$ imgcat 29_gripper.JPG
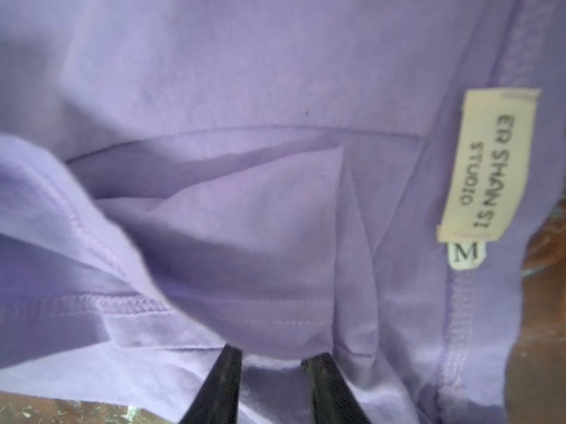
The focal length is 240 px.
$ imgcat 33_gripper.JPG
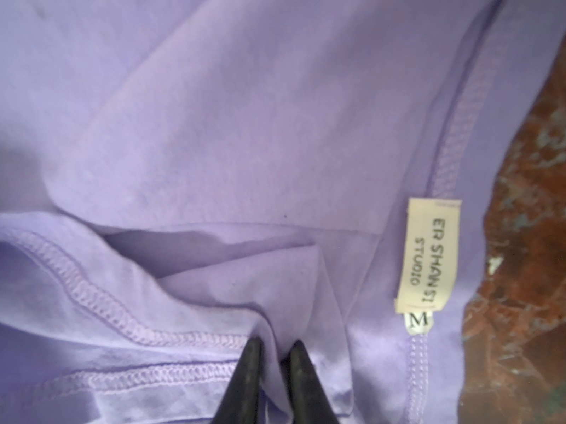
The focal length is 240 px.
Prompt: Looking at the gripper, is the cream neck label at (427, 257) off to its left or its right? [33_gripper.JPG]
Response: right

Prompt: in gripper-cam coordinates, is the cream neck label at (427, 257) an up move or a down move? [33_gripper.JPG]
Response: up

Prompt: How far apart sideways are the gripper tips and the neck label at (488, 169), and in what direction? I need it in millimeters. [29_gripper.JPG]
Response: right: 59 mm

